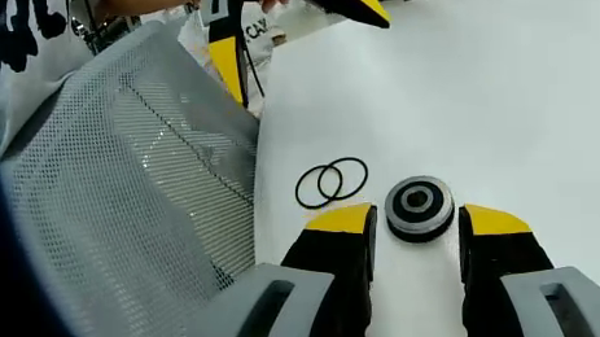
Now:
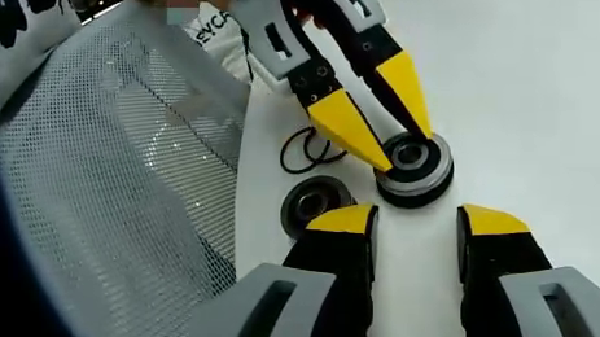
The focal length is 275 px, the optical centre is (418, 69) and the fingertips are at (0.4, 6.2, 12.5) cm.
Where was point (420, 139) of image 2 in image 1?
[426, 184]
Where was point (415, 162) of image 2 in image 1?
[421, 206]
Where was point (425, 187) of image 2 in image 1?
[429, 227]
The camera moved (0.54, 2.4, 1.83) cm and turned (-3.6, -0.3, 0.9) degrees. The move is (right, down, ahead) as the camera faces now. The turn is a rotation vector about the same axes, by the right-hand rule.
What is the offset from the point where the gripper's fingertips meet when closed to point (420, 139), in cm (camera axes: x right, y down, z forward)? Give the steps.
Match in image 1: (426, 184)
Lens distortion: too large to triangulate
Depth by eye ≈ 14.2 cm
Right of the camera = (x − centre x) × depth / focal length = (420 − 418) × 14.2 / 275 = 0.1 cm
Down from the camera = (y − centre y) × depth / focal length = (139 − 69) × 14.2 / 275 = 3.6 cm
From the fingertips = (right, down, depth) − fingertips = (0.1, 3.6, 14.2) − (0.4, 6.2, 12.5) = (-0.3, -2.6, 1.7) cm
Would the fingertips close on that exact spot? no
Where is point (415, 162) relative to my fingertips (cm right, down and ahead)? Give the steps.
Match in image 1: (421, 206)
Lens distortion: too large to triangulate
Depth by eye ≈ 13.1 cm
Right of the camera ≈ -0.2 cm
Down from the camera ≈ 4.6 cm
From the fingertips = (right, down, depth) − fingertips = (-0.2, 4.6, 13.1) − (0.4, 6.2, 12.5) = (-0.6, -1.6, 0.6) cm
Would the fingertips close on that exact spot? maybe
